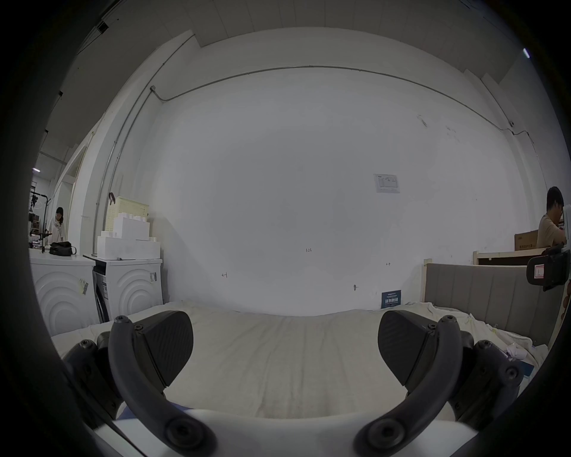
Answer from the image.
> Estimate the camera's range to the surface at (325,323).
89.9 cm
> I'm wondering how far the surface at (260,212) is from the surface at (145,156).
181.5 cm
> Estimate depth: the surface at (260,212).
125.2 cm
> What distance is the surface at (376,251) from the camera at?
112.8 cm
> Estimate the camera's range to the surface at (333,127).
128.9 cm
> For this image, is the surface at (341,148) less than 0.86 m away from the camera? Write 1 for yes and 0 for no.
0
